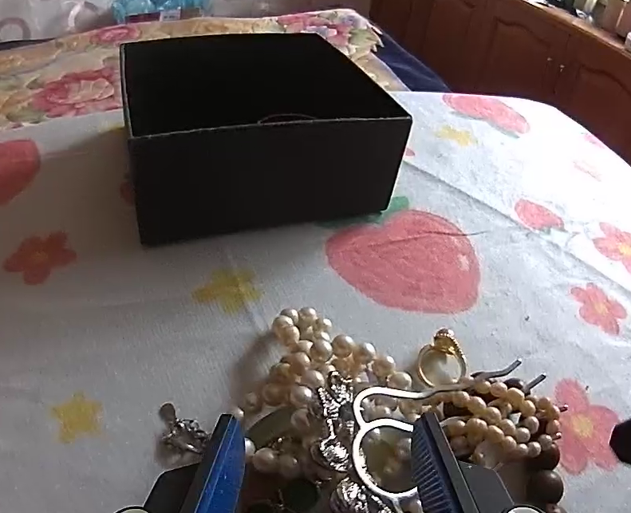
Taking depth into account, pixel x=560, y=480 and pixel x=135, y=463 are 5.8 inches apart.
Taking depth into account, pixel x=249, y=359 and pixel x=329, y=77 are 7.4 inches apart.
Taking depth into account, pixel x=250, y=171 and pixel x=289, y=338 are 3.0 inches apart.
The estimated depth of pixel x=249, y=359 from the camera is 7.1 inches.
Pixel x=560, y=480 lies at roughly 5.6 inches from the camera.
The extra depth of pixel x=329, y=77 over pixel x=250, y=171 is 3.2 inches.
Looking at pixel x=135, y=463 and pixel x=601, y=19, the one further back is pixel x=601, y=19.
The estimated depth of pixel x=289, y=338 from the camera is 6.9 inches.
